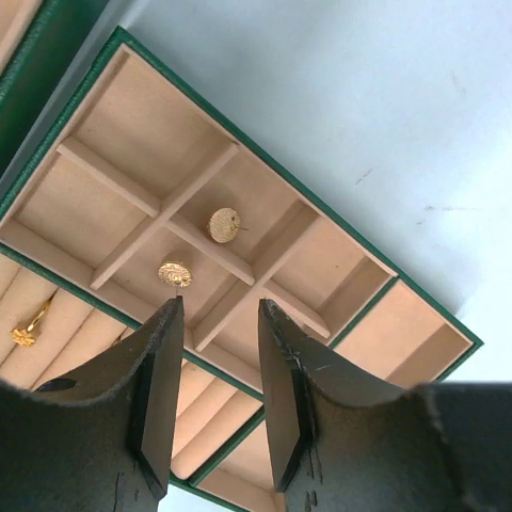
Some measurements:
Measured left/right from the fingertips, the jewelry at (22, 336) sits 0.079m left.
The distance from the camera to the jewelry at (22, 336) comes out to 0.166m.
